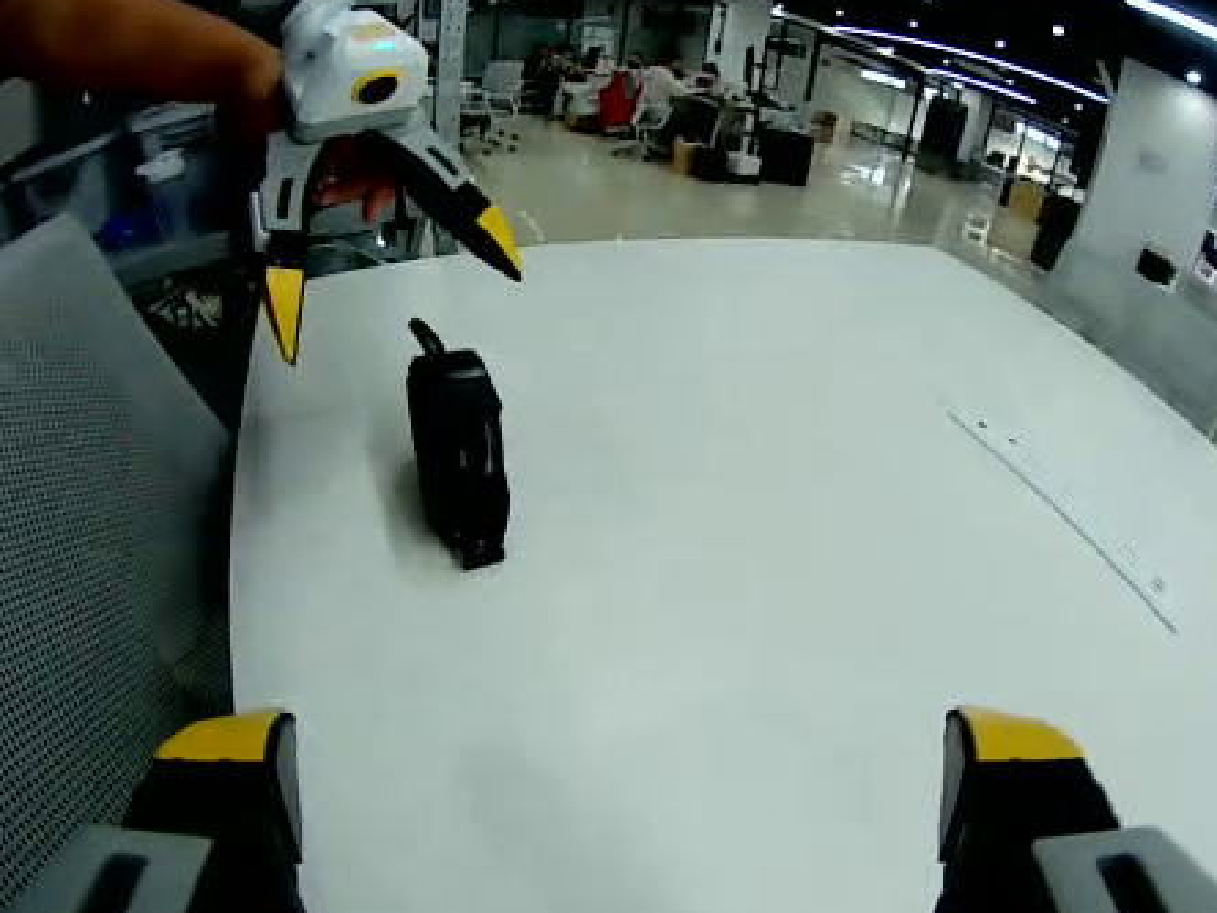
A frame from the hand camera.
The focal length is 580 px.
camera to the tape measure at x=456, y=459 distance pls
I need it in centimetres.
28 centimetres.
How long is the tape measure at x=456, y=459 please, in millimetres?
116 millimetres.
